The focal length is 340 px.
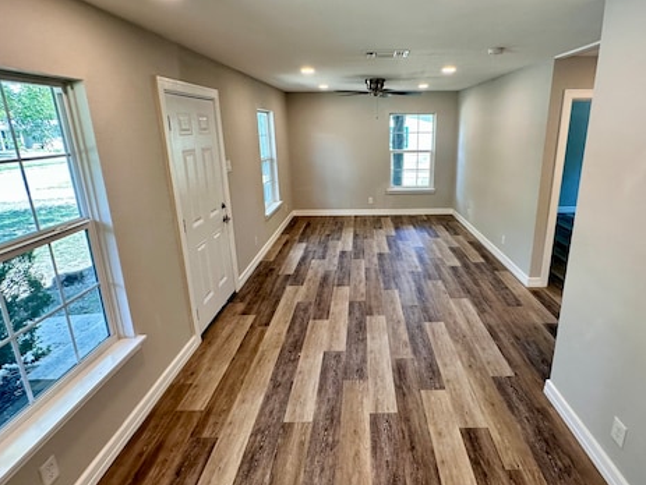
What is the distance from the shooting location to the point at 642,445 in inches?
53.5

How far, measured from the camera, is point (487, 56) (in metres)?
2.76

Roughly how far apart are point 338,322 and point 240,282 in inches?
54.1

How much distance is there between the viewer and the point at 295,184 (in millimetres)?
6631

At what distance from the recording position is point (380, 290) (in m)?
3.67

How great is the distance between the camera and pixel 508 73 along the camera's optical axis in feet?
12.1

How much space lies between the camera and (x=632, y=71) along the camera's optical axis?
1.27 meters

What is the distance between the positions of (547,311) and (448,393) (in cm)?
156

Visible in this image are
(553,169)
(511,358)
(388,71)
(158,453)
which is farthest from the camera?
(388,71)

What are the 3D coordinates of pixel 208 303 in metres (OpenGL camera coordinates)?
(-0.98, -0.52, -3.21)

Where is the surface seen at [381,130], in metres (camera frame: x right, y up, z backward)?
(1.13, 2.10, -6.07)

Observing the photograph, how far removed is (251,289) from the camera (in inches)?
155

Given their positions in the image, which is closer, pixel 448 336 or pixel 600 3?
pixel 600 3

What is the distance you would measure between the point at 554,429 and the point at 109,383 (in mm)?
2479

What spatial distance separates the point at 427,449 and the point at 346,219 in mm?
4808

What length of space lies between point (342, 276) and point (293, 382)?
1.76 meters

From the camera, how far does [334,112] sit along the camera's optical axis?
6080 millimetres

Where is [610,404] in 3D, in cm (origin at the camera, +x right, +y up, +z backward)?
(142, -80, -154)

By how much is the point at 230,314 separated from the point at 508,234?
129 inches

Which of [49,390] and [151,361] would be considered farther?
[151,361]

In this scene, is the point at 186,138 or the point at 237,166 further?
the point at 237,166

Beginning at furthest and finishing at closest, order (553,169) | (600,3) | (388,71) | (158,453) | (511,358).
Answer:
(388,71), (553,169), (511,358), (158,453), (600,3)

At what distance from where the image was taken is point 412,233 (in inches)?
214
